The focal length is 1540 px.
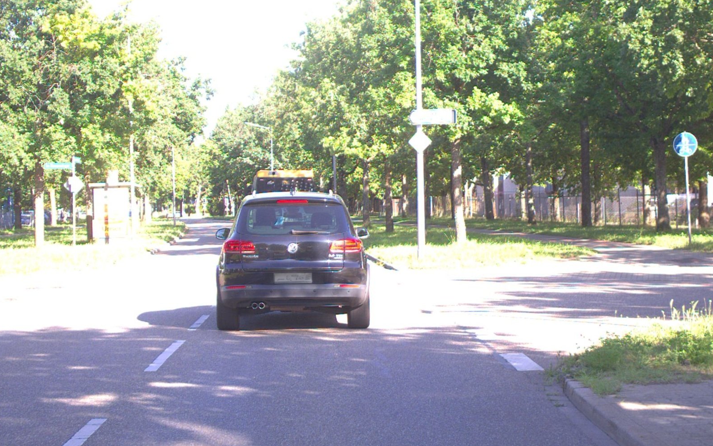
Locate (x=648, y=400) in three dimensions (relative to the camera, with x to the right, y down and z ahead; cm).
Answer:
(216, 130, 1140)

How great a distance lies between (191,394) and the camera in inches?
488

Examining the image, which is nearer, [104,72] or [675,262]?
[675,262]

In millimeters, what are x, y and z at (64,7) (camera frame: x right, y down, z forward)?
(-9139, -6695, 48180)

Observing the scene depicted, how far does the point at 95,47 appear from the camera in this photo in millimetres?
50336

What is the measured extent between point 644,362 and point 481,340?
3.80m

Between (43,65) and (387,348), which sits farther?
(43,65)

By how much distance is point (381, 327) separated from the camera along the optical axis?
59.1 feet

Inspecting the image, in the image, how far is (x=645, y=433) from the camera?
32.6 feet

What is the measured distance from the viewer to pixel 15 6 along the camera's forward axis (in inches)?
1897

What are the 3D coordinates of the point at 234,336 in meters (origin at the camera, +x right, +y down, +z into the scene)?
(-1.40, 1.30, 17.71)

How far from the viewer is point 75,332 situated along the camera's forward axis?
1930cm

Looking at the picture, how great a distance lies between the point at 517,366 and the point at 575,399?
2.17 meters

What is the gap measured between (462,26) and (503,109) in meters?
2.68

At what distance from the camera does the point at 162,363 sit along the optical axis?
14.7 metres

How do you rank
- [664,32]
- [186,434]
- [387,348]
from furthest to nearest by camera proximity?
1. [664,32]
2. [387,348]
3. [186,434]

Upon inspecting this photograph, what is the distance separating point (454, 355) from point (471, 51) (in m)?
27.1

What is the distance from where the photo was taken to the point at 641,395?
11.7 m

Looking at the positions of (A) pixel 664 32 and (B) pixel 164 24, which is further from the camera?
(B) pixel 164 24

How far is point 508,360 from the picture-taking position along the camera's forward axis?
49.0ft

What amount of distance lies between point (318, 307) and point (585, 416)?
6.24 metres

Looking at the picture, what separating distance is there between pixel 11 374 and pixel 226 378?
2.27 m

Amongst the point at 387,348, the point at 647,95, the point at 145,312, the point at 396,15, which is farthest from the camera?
the point at 647,95
